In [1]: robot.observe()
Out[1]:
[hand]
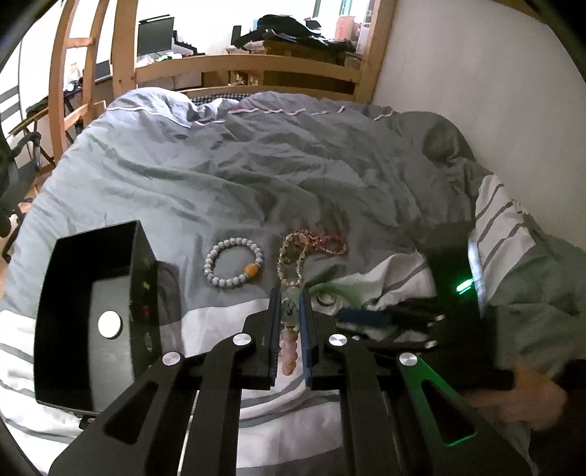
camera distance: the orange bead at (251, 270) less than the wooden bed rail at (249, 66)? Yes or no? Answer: yes
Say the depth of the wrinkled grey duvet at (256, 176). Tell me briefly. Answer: 12.6 inches, roughly.
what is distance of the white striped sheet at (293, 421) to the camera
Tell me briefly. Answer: Somewhere near 5.3 inches.
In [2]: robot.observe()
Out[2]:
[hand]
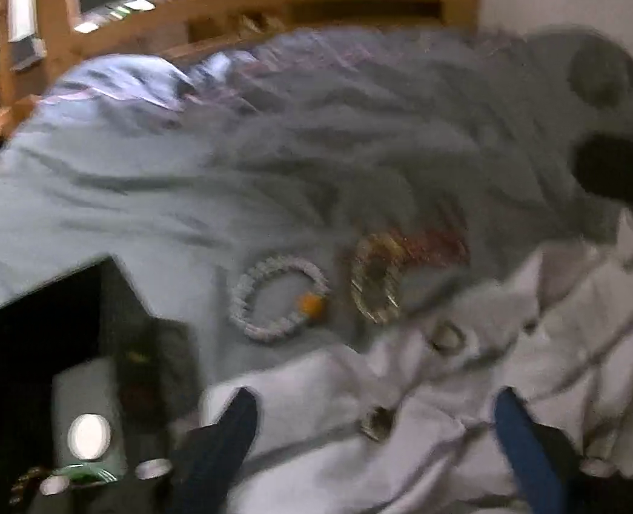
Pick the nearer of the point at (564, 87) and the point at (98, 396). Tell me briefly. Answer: the point at (98, 396)
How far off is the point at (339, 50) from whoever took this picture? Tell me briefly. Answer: The point at (339, 50) sits about 23.6 inches away.
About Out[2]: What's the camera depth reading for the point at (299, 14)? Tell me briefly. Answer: It's roughly 34.7 inches from the lens.
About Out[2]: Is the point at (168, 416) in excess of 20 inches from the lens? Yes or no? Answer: no
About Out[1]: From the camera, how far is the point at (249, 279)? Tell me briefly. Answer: Close to 9.2 inches.
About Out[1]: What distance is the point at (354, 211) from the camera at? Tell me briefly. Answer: It's roughly 12.0 inches from the lens.
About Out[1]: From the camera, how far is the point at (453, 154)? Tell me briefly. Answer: 19.1 inches, roughly.
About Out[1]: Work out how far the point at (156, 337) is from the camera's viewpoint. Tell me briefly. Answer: It's about 6.5 inches away.
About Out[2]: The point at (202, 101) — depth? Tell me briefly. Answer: About 19.8 inches from the camera.
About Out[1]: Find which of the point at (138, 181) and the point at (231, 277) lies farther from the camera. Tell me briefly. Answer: The point at (138, 181) is the farther one.
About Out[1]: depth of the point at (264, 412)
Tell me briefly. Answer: I'd say 5.5 inches.
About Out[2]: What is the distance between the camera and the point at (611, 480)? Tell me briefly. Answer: Maybe 2.1 inches.
